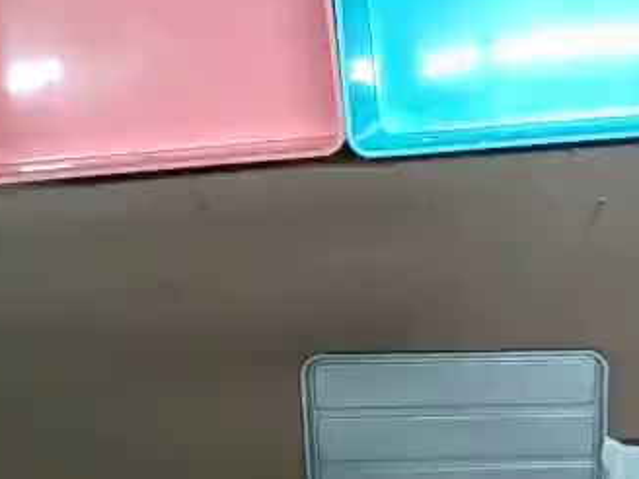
**In this picture, how far from the camera is the surface at column 501, row 271? (Unit: cm) Leave out the unit.**
55.8

**Find the distance between the surface at column 626, row 277 and the camera. (Unit: cm) Leave out the unit.**
54.0

**Which is closer to where the photo was taken from, the surface at column 0, row 450 or the surface at column 489, row 36?**
surface at column 489, row 36

**What is the depth value of the surface at column 232, row 8? (Unit: cm) Leave out the unit.**
56.5

**Please report the distance between the lens and the surface at column 443, row 353. (Unit: cm) Leave out the unit.**
57.4

**For this image, determine the depth of the surface at column 318, row 137. (Unit: cm) Leave out the unit.**
56.1

